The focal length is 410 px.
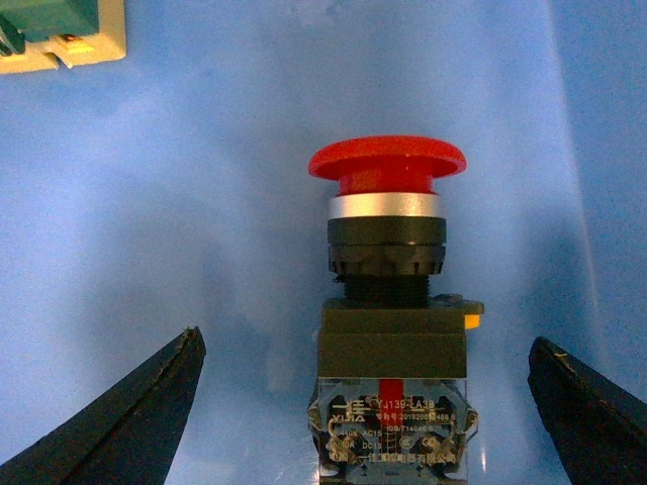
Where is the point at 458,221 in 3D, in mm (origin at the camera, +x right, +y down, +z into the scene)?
(41, -8, 123)

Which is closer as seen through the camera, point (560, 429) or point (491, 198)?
point (560, 429)

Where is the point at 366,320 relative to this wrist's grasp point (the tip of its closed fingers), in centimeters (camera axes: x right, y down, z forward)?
(0.1, -0.5, -1.2)

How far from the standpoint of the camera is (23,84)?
13.6cm

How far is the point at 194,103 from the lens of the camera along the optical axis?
0.132 m

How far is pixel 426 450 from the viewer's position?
0.086 meters

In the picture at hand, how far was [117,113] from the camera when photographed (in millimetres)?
133

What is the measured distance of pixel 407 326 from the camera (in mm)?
88

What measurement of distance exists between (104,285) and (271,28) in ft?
0.328

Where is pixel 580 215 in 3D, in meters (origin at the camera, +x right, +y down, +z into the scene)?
(0.076, -0.010, 0.118)

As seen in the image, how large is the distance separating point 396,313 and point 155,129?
9.9 cm

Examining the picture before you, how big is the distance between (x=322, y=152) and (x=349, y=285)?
0.032 meters

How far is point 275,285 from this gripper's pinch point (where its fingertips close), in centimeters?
3.4

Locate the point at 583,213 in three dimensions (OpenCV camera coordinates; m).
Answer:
(0.076, -0.010, 0.117)

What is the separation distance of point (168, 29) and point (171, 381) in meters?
0.115

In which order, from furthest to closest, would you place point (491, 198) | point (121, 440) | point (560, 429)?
point (491, 198), point (560, 429), point (121, 440)

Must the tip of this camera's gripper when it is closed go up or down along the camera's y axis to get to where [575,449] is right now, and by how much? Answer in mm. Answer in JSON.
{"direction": "down", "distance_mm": 21}

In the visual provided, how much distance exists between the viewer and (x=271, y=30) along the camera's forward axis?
0.132 m

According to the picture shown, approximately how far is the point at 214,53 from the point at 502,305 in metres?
0.122

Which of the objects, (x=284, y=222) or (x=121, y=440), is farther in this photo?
(x=284, y=222)

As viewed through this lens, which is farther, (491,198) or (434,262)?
(491,198)

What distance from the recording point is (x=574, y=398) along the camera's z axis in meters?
0.084

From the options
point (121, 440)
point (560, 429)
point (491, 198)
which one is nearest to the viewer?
point (121, 440)

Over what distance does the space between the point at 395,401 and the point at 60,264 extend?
0.114 metres

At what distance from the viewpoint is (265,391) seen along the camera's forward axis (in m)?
0.122

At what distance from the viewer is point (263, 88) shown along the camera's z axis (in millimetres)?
131

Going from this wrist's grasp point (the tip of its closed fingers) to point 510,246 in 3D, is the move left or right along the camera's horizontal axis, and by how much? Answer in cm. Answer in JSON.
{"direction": "right", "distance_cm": 4.8}
